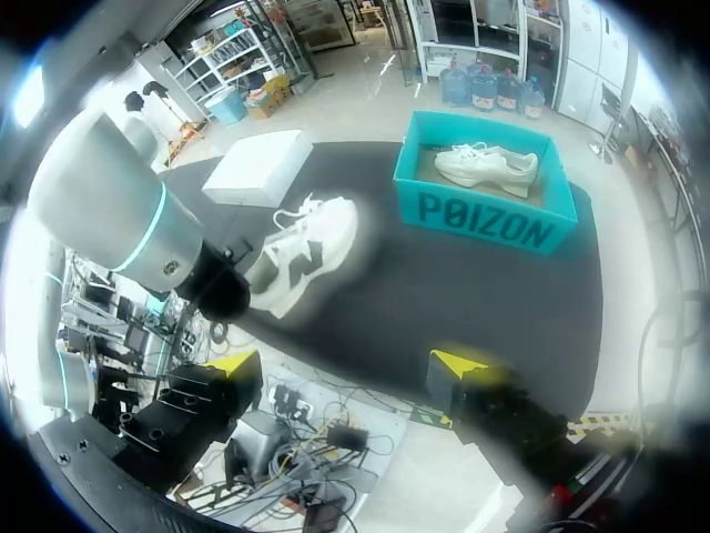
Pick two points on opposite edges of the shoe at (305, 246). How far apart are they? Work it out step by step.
Actual size ≈ 25.3 cm
Opposite edges: (273, 315), (326, 201)
Apparent size = √((326 − 273)² + (315 − 201)²) = 126 px
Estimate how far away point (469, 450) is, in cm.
79.5
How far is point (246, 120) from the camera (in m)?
2.863
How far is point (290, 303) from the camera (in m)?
0.449
